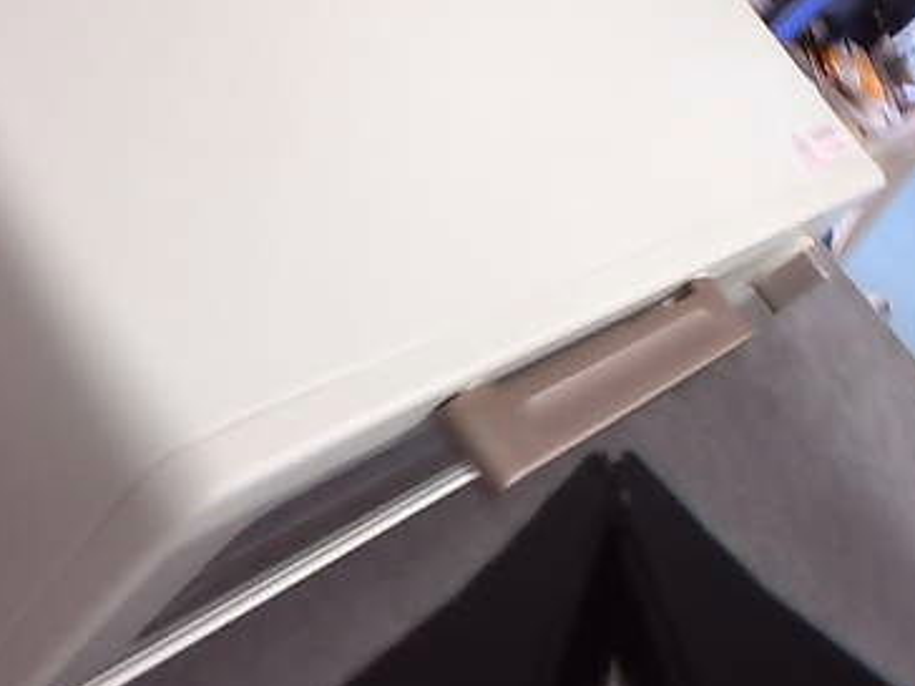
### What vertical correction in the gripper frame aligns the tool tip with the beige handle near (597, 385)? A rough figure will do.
Down: 8 cm.

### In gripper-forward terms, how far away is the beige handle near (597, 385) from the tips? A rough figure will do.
19 cm.

